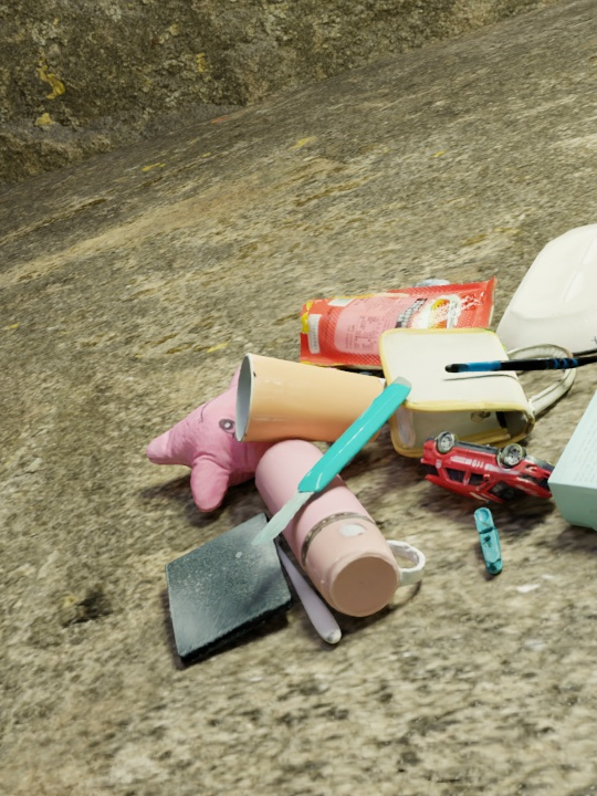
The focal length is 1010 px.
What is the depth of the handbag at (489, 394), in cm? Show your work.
Edge pixels: (382, 371), (575, 371)
Actual size across the view ≈ 17.4 cm
Size in the image = 575 − 382 = 193 px
Distance = focal length × actual size / size in the image = 1010 × 17.4 / 193 = 91.1 cm
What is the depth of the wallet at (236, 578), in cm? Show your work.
Edge pixels: (170, 616), (278, 556)
Actual size across the view ≈ 9.8 cm
Size in the image = √((278 − 170)² + (616 − 556)²) = 124 px
Distance = focal length × actual size / size in the image = 1010 × 9.8 / 124 = 79.8 cm
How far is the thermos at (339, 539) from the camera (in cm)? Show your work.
Edge pixels: (262, 456), (393, 602)
Actual size across the view ≈ 15.5 cm
Size in the image = √((393 − 262)² + (602 − 456)²) = 196 px
Distance = focal length × actual size / size in the image = 1010 × 15.5 / 196 = 79.9 cm
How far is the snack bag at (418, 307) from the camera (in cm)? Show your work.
Edge pixels: (299, 340), (492, 314)
Actual size across the view ≈ 20.7 cm
Size in the image = √((492 − 299)² + (340 − 314)²) = 195 px
Distance = focal length × actual size / size in the image = 1010 × 20.7 / 195 = 107.2 cm
